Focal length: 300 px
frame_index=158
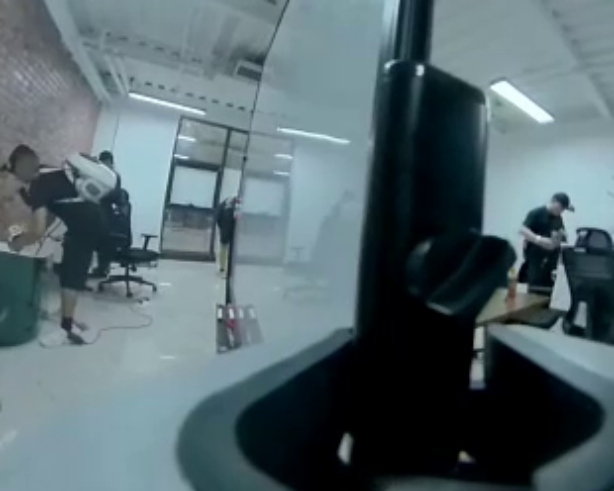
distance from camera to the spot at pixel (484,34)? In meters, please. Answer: 1.7
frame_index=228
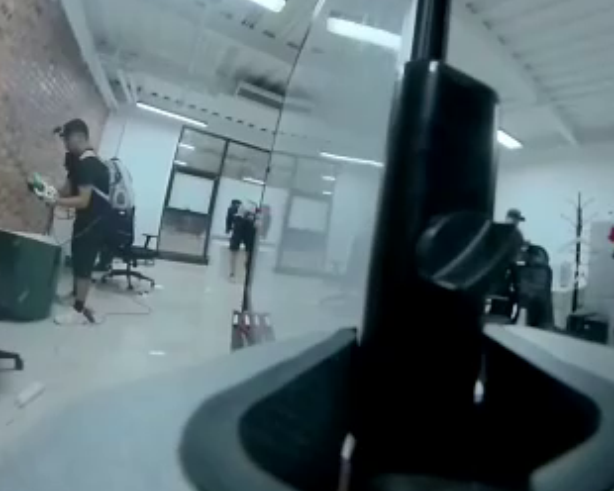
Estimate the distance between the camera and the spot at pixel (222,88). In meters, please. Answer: 3.5
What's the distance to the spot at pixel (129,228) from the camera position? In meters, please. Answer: 3.5
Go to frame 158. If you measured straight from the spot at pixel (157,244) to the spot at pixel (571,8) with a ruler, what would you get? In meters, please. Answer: 5.6
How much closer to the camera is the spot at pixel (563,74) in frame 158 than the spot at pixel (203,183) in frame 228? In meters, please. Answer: 3.1
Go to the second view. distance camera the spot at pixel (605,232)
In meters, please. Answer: 1.9
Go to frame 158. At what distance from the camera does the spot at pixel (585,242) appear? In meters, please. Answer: 1.2
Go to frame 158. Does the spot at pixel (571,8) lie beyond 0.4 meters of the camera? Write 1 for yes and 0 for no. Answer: 1
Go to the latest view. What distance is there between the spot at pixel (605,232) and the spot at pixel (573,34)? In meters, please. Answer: 1.9
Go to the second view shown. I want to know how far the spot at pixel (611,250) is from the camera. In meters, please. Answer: 1.8
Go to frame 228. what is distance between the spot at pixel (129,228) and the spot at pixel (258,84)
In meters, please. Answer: 2.3
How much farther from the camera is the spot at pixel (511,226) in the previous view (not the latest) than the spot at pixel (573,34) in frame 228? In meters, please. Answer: 1.9
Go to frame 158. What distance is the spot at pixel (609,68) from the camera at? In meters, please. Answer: 1.4
